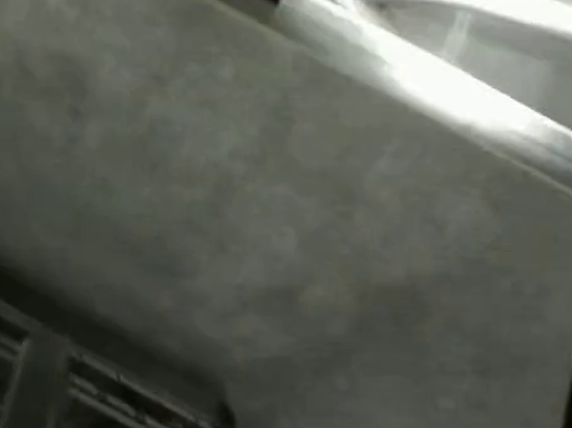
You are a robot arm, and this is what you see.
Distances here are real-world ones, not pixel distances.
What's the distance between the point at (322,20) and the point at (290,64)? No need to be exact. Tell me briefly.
The distance is about 35 mm.

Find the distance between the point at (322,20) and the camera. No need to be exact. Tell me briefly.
The point at (322,20) sits about 483 mm away.

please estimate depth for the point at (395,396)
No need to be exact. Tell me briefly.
The point at (395,396) sits about 564 mm away.

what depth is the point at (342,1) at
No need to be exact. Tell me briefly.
Close to 500 mm.

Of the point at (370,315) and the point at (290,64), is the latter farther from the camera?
no

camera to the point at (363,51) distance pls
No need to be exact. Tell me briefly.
Depth: 480 mm.

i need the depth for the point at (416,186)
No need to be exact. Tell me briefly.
Somewhere near 491 mm.

